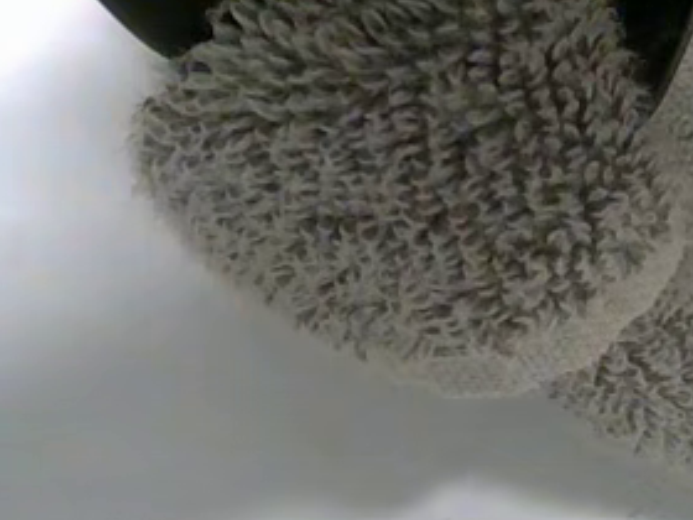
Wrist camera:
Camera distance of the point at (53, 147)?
16.0 centimetres
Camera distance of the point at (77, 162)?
16.0 centimetres
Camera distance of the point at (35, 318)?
14.8 centimetres
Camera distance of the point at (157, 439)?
14.6 centimetres
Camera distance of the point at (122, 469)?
14.3 centimetres
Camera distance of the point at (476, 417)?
16.5 centimetres
